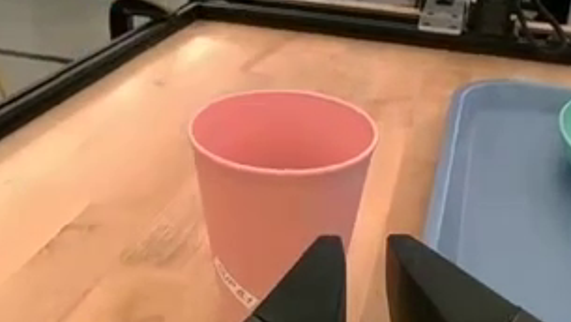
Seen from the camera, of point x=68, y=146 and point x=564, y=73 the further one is point x=564, y=73.
